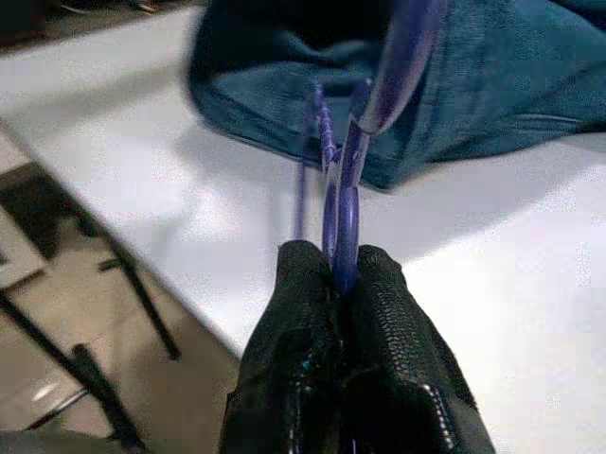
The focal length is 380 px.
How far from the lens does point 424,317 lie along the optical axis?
0.223ft

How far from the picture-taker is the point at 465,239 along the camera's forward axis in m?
0.21

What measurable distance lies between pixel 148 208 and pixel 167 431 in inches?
28.36

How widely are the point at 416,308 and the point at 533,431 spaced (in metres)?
0.11

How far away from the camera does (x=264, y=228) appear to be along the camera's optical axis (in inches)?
8.85

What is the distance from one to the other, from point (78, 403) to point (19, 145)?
0.76m

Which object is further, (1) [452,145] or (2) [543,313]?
(1) [452,145]

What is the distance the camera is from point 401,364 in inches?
2.25

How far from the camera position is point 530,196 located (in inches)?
9.18

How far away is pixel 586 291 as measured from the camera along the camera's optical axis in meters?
0.18

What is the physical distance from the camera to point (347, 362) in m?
0.07

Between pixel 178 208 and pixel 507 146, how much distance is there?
0.23m

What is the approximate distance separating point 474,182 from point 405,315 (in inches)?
8.09

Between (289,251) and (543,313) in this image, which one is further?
(543,313)

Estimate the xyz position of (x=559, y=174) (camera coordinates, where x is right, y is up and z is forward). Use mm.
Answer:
(167, 33, 246)

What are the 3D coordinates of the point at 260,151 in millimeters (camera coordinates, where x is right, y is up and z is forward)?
(-31, 54, 281)

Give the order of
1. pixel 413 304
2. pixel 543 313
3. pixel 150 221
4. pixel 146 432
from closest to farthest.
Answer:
pixel 413 304 < pixel 543 313 < pixel 150 221 < pixel 146 432

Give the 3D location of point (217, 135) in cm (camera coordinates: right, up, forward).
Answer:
(-6.8, 7.1, 30.3)

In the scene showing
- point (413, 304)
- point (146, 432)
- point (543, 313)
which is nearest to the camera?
point (413, 304)

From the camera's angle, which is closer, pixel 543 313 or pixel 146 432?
pixel 543 313

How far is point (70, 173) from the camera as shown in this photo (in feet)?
0.92

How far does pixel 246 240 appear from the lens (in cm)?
21.9

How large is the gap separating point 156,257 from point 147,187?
69 mm
